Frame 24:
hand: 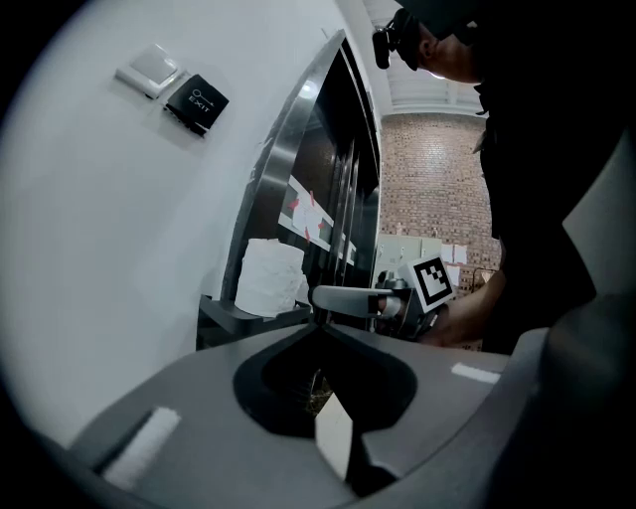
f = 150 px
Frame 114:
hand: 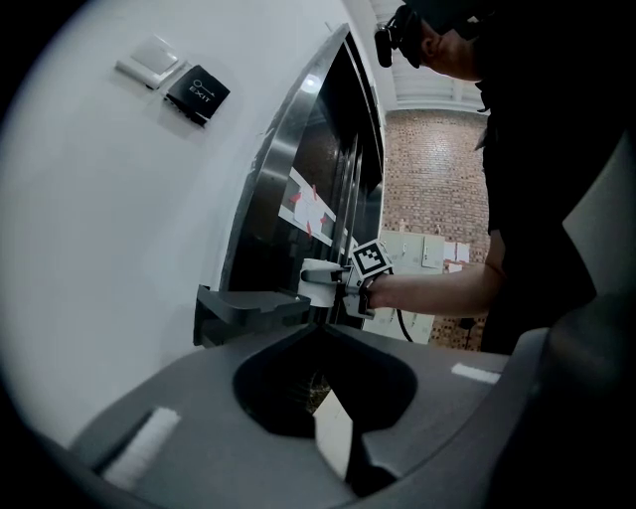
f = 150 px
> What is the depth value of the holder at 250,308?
5.9 inches
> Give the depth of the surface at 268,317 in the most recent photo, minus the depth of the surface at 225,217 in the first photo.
-4.1 inches
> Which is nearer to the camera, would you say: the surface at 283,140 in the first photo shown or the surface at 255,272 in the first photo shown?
the surface at 255,272 in the first photo shown
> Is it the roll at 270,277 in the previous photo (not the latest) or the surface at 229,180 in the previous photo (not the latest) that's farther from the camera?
the surface at 229,180 in the previous photo (not the latest)
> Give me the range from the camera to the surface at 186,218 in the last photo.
7.1 inches
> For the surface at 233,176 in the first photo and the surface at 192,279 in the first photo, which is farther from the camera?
the surface at 233,176 in the first photo
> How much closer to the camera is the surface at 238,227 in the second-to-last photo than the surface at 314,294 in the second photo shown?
2.3 inches
